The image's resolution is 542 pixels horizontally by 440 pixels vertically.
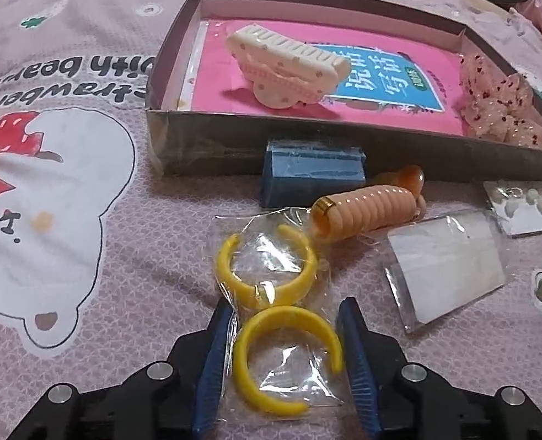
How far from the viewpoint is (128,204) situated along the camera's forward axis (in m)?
0.150

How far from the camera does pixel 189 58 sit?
236mm

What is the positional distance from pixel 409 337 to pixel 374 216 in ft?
0.168

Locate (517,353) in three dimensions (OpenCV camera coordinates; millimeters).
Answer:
(113, 61, 117)

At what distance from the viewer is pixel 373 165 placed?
0.164 meters

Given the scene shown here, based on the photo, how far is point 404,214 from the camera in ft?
0.473

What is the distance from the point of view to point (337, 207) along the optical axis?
126 millimetres

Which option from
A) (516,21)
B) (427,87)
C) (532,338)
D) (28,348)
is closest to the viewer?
(28,348)

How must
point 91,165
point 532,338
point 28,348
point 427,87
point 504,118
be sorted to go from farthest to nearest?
point 427,87 > point 504,118 > point 91,165 > point 532,338 > point 28,348

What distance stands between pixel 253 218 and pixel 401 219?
66 mm

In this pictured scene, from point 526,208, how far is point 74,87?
1.055ft

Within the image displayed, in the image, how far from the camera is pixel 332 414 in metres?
0.100

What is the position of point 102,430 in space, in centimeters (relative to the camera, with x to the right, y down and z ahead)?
(-4.0, 4.9, 6.2)

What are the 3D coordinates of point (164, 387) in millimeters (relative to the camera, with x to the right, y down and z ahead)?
(-26, 39, 71)

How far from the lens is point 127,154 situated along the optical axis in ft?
0.567

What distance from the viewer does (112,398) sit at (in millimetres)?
71

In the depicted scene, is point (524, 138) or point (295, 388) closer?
point (295, 388)

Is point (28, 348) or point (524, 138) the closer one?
point (28, 348)

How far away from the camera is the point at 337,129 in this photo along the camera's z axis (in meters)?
0.145

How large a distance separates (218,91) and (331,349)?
0.573ft

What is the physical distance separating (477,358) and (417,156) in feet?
0.339

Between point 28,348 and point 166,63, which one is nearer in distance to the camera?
point 28,348

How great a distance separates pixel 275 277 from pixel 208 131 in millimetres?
70
